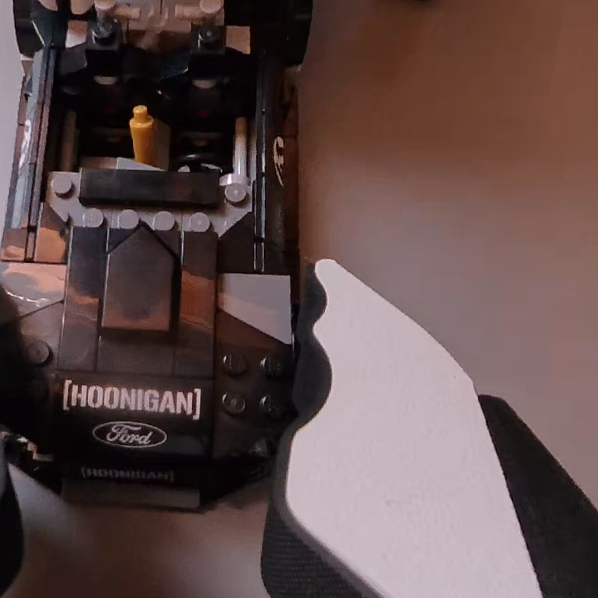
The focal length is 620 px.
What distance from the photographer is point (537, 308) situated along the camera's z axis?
17.9 cm

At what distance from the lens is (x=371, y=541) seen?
0.07m

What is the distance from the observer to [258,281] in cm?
13.5

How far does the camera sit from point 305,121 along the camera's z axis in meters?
0.18

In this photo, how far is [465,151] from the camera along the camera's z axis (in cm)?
18.9

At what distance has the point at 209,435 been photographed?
0.12 metres

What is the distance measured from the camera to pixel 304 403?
10.6 cm
